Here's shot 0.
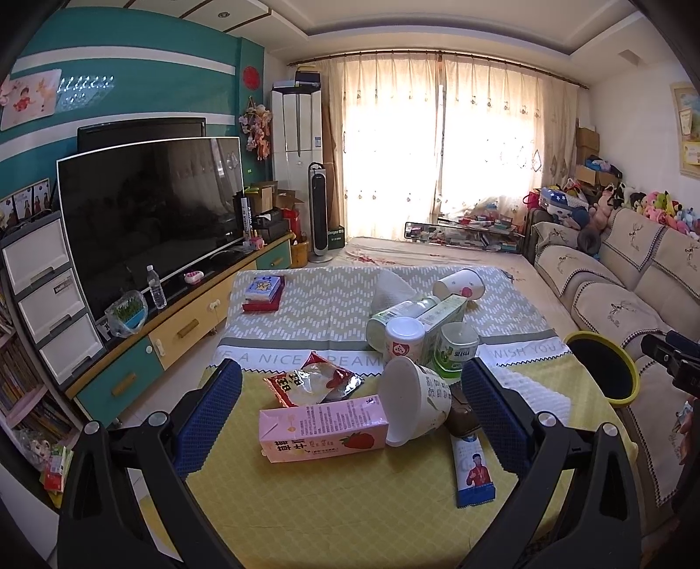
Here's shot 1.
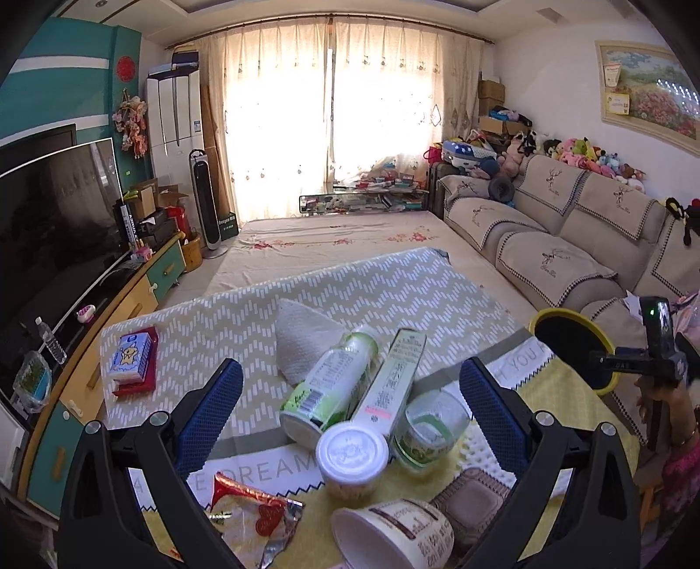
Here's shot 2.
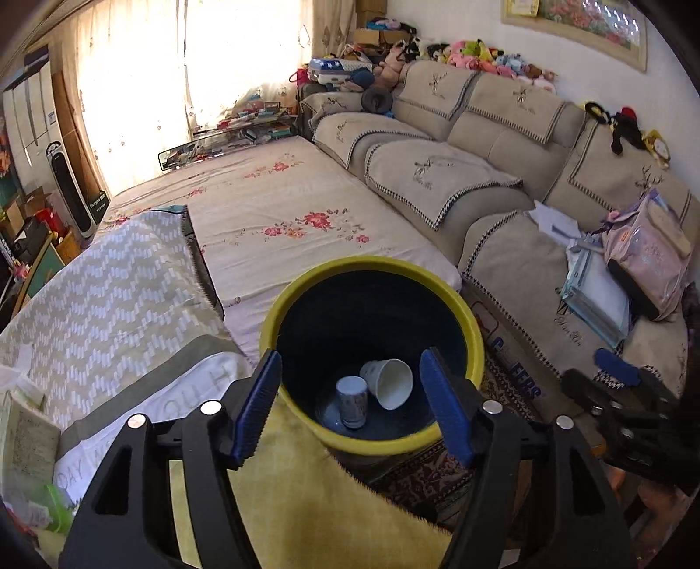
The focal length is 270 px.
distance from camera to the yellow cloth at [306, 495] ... 13.4 centimeters
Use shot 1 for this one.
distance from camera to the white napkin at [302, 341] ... 29.1 centimeters
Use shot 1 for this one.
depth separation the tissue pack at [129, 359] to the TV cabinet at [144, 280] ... 103.8 centimeters
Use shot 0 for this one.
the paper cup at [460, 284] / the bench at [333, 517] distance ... 42.1 centimeters
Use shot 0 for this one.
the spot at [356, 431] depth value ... 22.0 centimeters
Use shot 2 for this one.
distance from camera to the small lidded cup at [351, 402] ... 34.6 centimeters
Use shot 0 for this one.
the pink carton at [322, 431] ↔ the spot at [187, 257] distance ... 172.2 centimeters
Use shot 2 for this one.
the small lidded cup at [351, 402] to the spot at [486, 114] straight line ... 156.0 centimeters
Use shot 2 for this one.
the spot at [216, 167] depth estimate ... 169.2 centimeters
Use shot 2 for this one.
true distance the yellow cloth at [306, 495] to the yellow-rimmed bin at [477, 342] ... 22.2 centimeters
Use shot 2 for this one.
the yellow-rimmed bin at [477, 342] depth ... 26.2 centimeters
